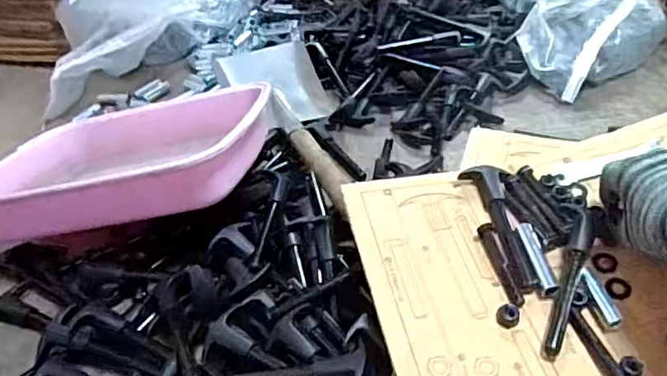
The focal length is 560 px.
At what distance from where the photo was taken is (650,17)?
853 millimetres

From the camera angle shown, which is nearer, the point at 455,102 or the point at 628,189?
the point at 628,189

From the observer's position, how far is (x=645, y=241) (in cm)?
38.7

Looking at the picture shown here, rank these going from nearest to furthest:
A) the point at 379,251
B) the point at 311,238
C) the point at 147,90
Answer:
the point at 379,251 → the point at 311,238 → the point at 147,90

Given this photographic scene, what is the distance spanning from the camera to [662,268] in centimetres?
44.1

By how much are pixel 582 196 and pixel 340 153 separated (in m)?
0.318

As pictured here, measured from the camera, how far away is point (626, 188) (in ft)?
1.344

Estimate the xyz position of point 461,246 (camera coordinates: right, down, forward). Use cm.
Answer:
(11.0, 4.9, 47.5)

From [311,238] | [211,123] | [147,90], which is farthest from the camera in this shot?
[147,90]

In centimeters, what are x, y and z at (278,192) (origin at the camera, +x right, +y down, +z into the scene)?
(-5.8, 0.5, 60.9)

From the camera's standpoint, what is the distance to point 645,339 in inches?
16.10

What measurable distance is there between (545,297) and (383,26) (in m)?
0.593

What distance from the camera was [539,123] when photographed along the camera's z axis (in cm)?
75.9

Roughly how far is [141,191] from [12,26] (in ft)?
1.913

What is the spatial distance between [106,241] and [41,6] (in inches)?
25.14

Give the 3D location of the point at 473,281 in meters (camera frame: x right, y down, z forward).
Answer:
(0.114, 0.076, 0.450)

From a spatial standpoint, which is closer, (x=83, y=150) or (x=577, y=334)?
(x=577, y=334)

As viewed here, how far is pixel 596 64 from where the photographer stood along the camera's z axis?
0.790 meters

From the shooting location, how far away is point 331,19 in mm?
932

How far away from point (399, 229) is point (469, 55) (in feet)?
1.468

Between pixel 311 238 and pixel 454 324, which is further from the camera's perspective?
pixel 311 238

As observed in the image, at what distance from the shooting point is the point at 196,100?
720mm

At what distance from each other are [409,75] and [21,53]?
71.1 cm
